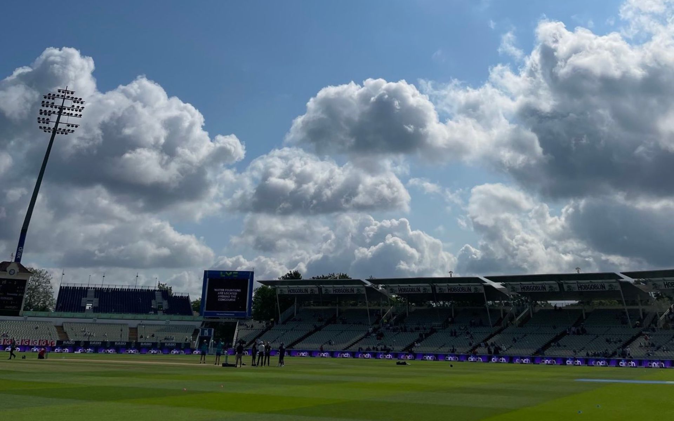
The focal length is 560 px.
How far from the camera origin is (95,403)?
1719 centimetres

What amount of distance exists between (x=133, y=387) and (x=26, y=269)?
36917 mm

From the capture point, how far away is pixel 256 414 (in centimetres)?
1562

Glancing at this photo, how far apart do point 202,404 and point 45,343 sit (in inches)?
2602

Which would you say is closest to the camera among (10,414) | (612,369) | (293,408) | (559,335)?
(10,414)

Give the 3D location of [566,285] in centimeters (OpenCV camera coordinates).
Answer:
(3130, 1024, 7606)

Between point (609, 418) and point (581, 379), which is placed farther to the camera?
point (581, 379)

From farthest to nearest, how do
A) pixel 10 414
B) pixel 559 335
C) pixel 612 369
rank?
pixel 559 335, pixel 612 369, pixel 10 414

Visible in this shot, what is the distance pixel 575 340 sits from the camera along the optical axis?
2817 inches

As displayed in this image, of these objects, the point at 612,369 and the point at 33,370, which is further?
the point at 612,369

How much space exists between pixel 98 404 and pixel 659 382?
103ft

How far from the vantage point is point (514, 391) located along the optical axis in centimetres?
2527

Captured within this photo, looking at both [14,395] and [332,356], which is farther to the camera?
[332,356]

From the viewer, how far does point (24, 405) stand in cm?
1631

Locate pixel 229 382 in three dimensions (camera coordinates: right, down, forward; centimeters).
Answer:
(-512, 817, 2648)

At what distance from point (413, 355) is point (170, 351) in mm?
32662

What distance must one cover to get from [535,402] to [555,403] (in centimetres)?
73

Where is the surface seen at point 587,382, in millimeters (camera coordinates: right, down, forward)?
(14279, 9830, 31781)

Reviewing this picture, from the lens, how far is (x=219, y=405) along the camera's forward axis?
17.6m

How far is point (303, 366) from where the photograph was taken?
1745 inches

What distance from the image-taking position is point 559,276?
74500 millimetres

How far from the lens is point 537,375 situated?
3944 centimetres

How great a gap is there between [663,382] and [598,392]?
10.8 meters
